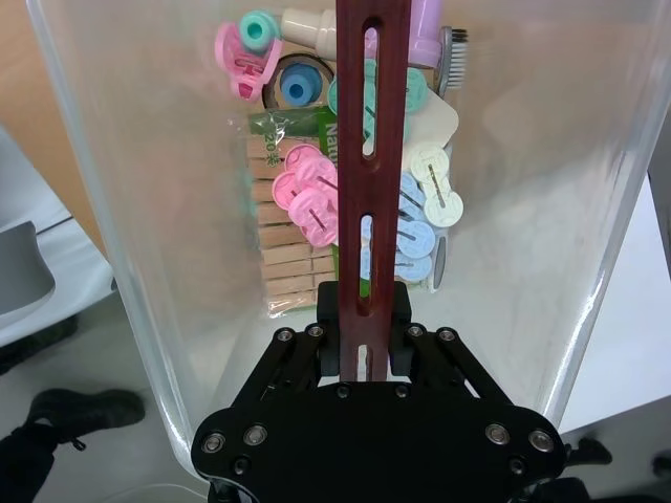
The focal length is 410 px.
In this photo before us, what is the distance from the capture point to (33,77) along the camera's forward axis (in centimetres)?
37.0

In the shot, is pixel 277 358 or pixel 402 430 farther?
pixel 277 358

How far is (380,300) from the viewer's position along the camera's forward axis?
154 millimetres

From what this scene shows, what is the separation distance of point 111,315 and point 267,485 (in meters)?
1.109

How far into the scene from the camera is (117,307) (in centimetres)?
104.3

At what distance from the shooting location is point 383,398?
4.71 inches

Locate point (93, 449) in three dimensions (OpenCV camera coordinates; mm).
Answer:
(-719, 590, 1221)

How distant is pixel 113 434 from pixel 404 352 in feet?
4.394

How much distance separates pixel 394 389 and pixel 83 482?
1.560 metres

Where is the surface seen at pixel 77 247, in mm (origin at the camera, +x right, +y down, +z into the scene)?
(-370, -7, 589)

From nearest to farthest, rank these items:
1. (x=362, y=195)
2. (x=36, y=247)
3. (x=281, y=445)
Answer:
(x=281, y=445) < (x=362, y=195) < (x=36, y=247)

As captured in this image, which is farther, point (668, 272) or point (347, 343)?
point (668, 272)

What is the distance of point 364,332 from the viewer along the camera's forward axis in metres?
0.159

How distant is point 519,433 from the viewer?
0.108 m

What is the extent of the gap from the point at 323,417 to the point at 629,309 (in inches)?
18.03

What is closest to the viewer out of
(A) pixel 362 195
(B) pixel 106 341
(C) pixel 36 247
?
(A) pixel 362 195

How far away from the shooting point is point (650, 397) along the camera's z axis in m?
0.484

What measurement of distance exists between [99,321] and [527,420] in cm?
116.0

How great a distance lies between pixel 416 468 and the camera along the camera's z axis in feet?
0.327

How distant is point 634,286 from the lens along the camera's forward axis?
0.429 meters

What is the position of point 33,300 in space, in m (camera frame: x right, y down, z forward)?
(-0.321, 0.051, 0.435)

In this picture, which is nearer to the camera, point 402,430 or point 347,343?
point 402,430

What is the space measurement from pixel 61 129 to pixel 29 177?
0.647 feet
